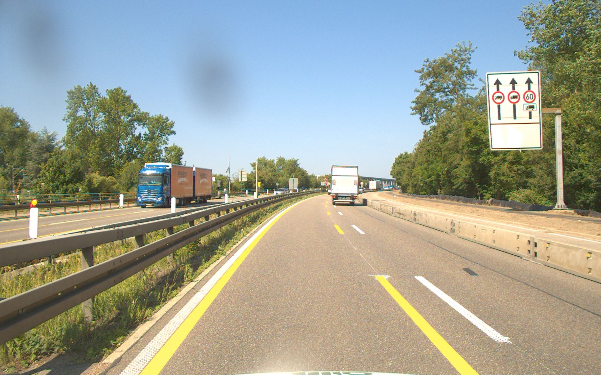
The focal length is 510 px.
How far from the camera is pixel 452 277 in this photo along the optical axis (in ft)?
29.3

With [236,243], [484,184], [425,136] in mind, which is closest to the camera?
[236,243]

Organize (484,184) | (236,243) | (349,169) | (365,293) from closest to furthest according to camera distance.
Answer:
(365,293) → (236,243) → (349,169) → (484,184)

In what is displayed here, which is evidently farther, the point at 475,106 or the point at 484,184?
the point at 475,106

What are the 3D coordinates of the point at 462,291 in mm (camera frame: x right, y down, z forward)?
(2419, 1572, 7800)

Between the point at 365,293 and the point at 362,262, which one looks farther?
the point at 362,262

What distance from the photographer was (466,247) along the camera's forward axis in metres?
13.6

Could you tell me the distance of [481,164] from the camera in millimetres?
44071

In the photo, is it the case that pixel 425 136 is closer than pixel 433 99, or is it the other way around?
pixel 433 99

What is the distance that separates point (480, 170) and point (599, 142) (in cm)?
2087

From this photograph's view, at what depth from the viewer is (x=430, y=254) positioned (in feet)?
40.0

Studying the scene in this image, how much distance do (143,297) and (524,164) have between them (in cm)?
4313

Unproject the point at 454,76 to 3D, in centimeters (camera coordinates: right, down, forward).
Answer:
(1560, -1086, 5310)

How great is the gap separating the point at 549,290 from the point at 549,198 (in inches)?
1331

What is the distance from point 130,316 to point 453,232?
13.4m

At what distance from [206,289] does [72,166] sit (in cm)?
5164

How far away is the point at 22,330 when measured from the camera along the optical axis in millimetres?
3825

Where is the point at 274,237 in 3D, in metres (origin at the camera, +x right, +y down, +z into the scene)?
(-0.99, 1.62, 15.98)

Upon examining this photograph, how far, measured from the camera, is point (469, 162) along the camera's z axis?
48303 mm

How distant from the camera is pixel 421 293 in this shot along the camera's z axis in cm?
760

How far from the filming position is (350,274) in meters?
9.20

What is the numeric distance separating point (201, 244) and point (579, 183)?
24715mm

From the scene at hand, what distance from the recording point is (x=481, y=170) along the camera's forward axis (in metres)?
44.6
